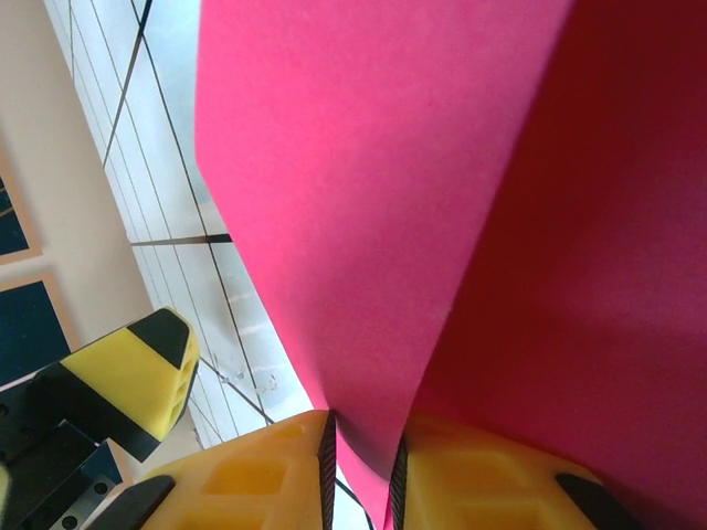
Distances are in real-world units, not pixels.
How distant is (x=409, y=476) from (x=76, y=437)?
0.19 metres

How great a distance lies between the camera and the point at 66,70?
546mm

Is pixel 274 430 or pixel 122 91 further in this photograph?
pixel 122 91

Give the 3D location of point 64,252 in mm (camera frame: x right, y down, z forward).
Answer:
(-374, -23, 561)

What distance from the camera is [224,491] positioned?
6.7 cm

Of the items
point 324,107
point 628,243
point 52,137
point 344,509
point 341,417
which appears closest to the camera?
point 628,243

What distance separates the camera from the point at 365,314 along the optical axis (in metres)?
0.08

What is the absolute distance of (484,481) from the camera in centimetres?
6.5

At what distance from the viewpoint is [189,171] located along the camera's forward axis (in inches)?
8.10

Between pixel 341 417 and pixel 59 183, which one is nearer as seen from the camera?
pixel 341 417

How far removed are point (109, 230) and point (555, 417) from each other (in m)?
0.63

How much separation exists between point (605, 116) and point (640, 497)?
51 mm

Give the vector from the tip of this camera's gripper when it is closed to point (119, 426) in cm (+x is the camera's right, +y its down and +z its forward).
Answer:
(-10.9, 3.8, 10.6)

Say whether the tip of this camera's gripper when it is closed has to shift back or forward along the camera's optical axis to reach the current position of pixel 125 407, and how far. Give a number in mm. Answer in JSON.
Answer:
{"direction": "forward", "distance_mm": 104}

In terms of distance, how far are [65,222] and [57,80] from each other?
0.18 m

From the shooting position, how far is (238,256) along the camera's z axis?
185 millimetres

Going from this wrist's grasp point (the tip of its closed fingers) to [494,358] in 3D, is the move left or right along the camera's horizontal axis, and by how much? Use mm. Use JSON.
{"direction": "right", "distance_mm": 21}

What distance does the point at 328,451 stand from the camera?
0.08 metres

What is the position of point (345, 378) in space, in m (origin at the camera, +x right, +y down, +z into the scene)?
(-0.002, 0.022, 0.090)

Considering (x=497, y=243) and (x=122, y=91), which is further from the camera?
(x=122, y=91)

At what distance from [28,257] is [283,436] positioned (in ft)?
2.03

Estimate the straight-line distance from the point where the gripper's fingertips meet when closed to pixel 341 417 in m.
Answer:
0.005

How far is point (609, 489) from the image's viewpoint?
0.206 ft

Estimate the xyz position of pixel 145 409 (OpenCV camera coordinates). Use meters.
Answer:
(-0.094, 0.063, 0.196)

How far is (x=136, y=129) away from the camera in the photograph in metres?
0.29

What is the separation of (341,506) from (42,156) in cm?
58.5

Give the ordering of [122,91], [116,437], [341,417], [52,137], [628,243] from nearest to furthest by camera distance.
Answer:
[628,243], [341,417], [116,437], [122,91], [52,137]
